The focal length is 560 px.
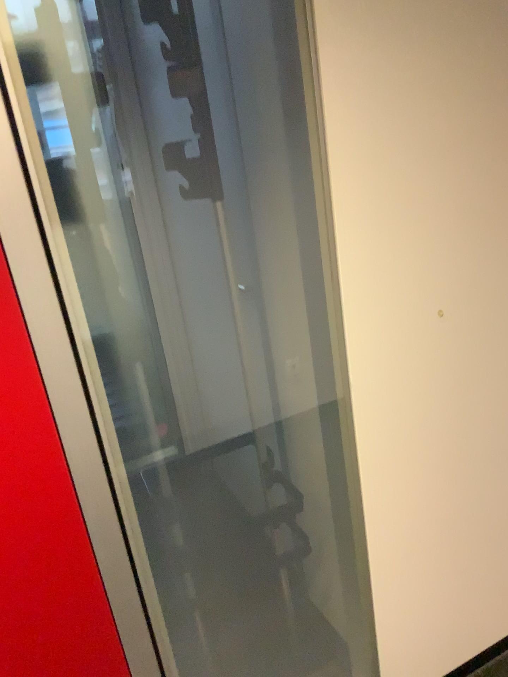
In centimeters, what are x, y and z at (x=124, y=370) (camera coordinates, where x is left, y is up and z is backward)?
(26, -8, -113)

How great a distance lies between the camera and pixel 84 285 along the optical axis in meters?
1.05

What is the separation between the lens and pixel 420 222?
1.08 meters

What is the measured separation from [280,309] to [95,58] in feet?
5.08

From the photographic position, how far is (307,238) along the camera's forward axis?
3.38 feet

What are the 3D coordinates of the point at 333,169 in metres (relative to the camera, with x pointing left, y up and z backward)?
(-0.14, 0.28, -0.97)

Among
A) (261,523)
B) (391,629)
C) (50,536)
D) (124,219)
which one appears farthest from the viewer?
(124,219)

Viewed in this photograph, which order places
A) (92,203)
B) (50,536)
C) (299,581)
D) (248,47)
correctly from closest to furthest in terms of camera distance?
(50,536) → (92,203) → (248,47) → (299,581)

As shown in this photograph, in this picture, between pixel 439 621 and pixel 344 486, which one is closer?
pixel 344 486

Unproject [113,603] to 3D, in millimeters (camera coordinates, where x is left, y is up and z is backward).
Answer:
(243, -476, -982)

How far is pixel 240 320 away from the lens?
174 cm

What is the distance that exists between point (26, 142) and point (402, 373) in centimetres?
80

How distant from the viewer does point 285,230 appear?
129cm

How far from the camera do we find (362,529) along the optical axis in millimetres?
1200

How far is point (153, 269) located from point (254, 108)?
1.35 meters

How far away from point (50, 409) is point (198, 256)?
1296mm

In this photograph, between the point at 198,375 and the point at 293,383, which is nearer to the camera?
the point at 293,383

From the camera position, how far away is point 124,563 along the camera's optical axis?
97 centimetres

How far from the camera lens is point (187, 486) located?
2.59 meters

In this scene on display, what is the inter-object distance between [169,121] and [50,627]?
1.62 metres

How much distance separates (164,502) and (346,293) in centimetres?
171

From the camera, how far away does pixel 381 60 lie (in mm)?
960

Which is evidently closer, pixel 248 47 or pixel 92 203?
pixel 92 203
